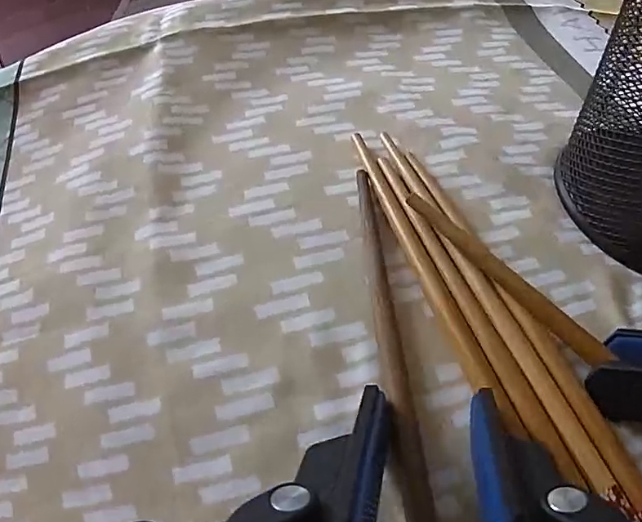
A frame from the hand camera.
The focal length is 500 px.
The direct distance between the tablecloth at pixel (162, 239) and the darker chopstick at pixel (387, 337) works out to 3 inches.
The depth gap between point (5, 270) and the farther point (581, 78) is 3 inches.
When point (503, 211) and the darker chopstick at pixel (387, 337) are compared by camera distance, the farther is point (503, 211).
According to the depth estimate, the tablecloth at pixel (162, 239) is 6 inches from the camera.
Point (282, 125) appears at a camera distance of 8 inches.
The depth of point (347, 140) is 8 inches.
